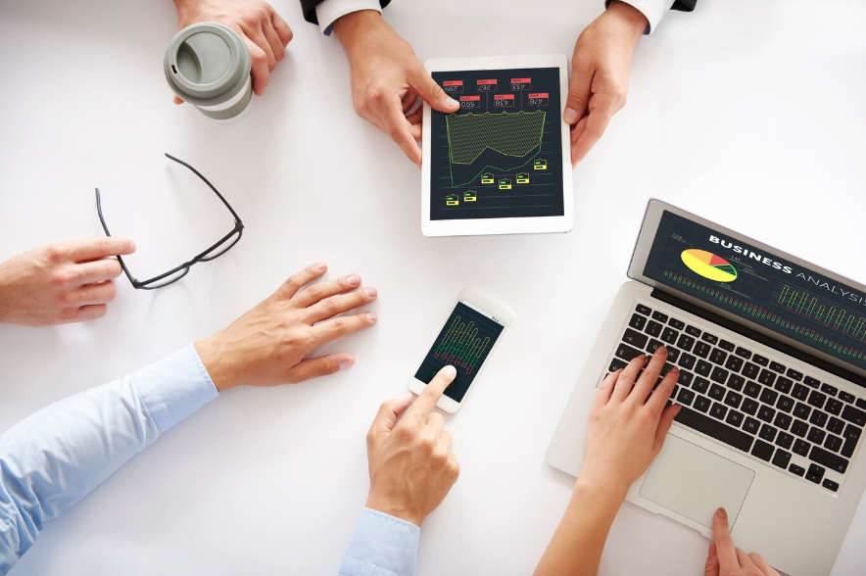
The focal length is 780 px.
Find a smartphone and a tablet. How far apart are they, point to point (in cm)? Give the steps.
Smartphone: at (463, 346), depth ≈ 89.5 cm
Tablet: at (498, 148), depth ≈ 87.6 cm
Difference across the image ≈ 22.7 cm
Depth difference = 89.5 - 87.6 = 1.9 cm
Straight-line distance = √(difference across the image² + depth difference²) = √(22.7² + 1.9²) = 22.8 cm
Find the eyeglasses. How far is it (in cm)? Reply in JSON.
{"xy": [196, 260], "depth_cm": 91.7}
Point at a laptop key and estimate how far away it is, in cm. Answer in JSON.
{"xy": [714, 429], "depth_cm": 85.6}
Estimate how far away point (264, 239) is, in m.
0.93
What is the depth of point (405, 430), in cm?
86.4
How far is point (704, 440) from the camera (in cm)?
85.6
